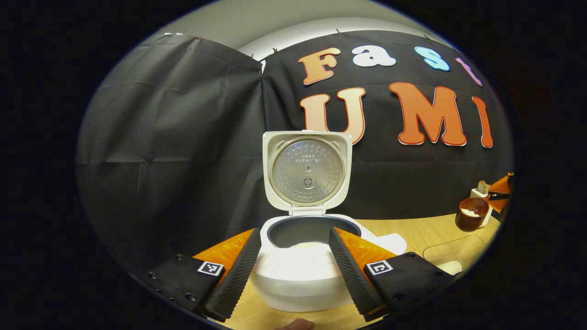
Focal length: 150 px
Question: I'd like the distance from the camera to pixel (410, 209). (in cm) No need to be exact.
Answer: Close to 49 cm.

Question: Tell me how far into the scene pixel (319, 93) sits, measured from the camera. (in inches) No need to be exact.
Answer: It's 26 in away.

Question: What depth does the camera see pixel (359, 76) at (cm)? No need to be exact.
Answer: Depth: 53 cm.

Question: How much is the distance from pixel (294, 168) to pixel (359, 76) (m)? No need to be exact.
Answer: I get 0.60 m.

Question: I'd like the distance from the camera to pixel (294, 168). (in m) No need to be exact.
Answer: About 0.40 m from the camera.

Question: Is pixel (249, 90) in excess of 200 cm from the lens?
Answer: No.

